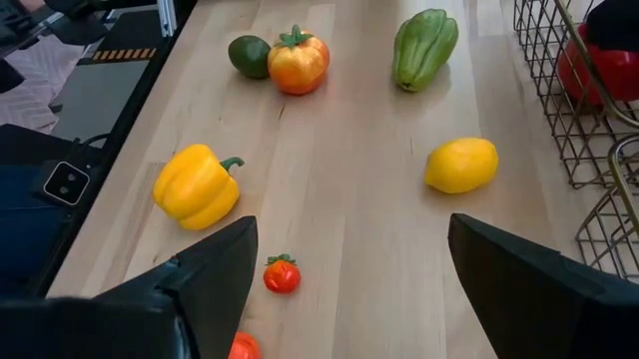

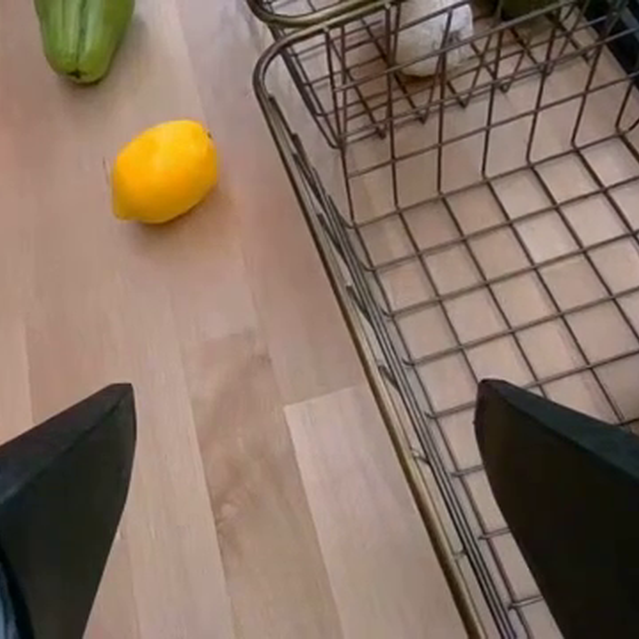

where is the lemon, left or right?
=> Left
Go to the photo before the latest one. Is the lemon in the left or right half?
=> Right
